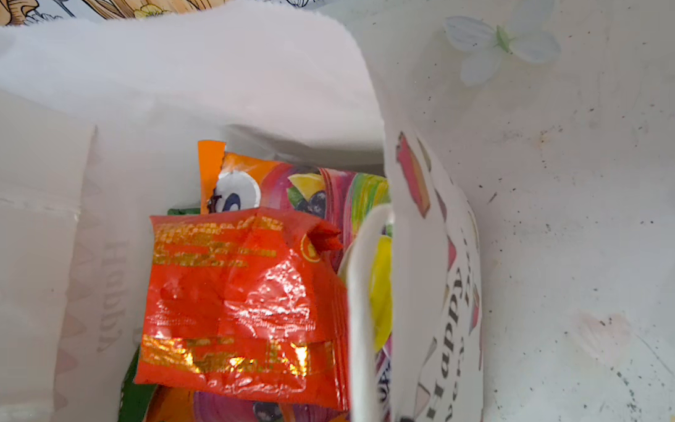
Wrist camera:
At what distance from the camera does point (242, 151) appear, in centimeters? 22.6 centimeters
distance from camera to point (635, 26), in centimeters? 30.5 centimeters
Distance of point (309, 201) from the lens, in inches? 7.8 inches
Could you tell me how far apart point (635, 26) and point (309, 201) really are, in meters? 0.307 meters
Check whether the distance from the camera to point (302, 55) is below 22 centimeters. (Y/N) Y
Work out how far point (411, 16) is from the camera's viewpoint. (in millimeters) 429 millimeters
